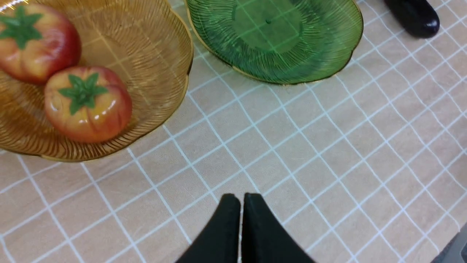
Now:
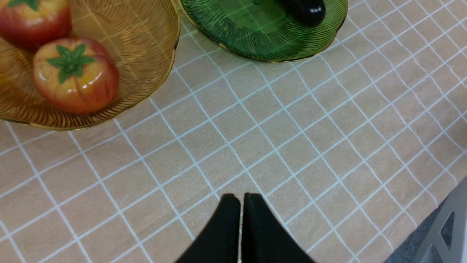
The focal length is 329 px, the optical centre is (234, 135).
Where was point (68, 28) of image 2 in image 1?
[78, 55]
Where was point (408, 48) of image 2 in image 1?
[424, 64]
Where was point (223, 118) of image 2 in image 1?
[237, 142]
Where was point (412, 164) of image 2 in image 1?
[432, 186]
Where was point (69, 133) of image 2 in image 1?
[80, 163]
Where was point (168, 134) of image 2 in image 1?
[181, 161]
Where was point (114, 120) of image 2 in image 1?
[127, 149]
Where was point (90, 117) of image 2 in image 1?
[102, 146]
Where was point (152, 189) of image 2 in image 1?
[165, 219]
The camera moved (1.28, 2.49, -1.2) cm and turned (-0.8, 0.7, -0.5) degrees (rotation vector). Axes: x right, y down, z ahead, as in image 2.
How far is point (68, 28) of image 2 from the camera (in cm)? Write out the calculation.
Match in image 1: (78, 55)
Lens distortion: small
Corrected for the turn = (78, 55) rotated by (0.8, -0.7, 0.5) degrees = (73, 48)
Shift in y = 48 - 28 = 20 px
Pixels from centre = 48 - 135 = -87 px
Depth = (focal length * move down - pixels from centre * move ahead) / shift = (329 * 2.49 - (-87) * (-1.2)) / 20 = (819.21 - 104.4) / 20 = 714.81 / 20 = 35.7 cm
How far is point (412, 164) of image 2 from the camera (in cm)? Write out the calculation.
Match in image 1: (432, 186)
Lens distortion: small
Corrected for the turn = (432, 186) rotated by (0.8, -0.7, 0.5) degrees = (426, 183)
Shift in y = 183 - 164 = 19 px
Pixels from centre = 183 - 135 = 48 px
Depth = (focal length * move down - pixels from centre * move ahead) / shift = (329 * 2.49 - 48 * (-1.2)) / 19 = (819.21 - (-57.6)) / 19 = 876.81 / 19 = 46.1 cm
